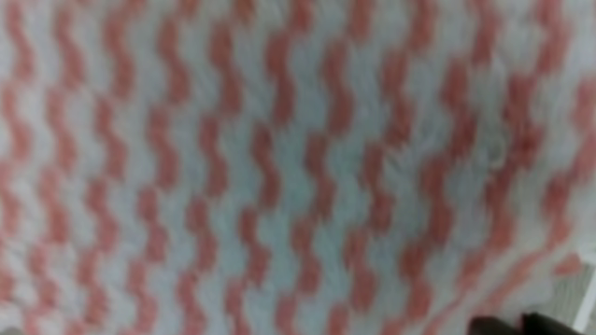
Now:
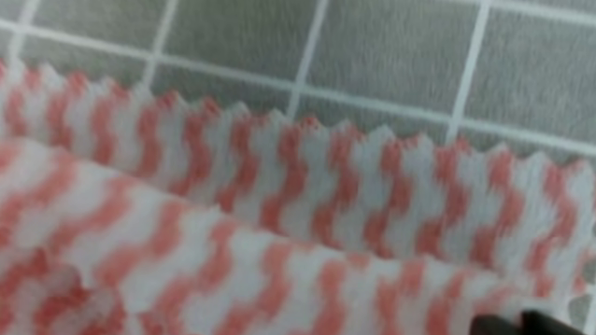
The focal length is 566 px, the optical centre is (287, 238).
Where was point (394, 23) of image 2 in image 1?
out of view
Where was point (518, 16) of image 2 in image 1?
out of view
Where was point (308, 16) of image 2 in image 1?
out of view
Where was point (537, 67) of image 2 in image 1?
out of view
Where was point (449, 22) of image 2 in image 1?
out of view
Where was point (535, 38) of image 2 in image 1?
out of view
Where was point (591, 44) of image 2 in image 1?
out of view
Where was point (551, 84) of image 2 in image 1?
out of view
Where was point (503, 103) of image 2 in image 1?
out of view
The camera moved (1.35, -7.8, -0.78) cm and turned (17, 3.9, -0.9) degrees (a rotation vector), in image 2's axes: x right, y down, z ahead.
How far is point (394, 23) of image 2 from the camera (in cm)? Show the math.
In image 1: out of view, so can't triangulate
Depth ≈ 18.7 cm
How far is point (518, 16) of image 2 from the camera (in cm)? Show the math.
In image 1: out of view, so can't triangulate
Depth ≈ 18.2 cm
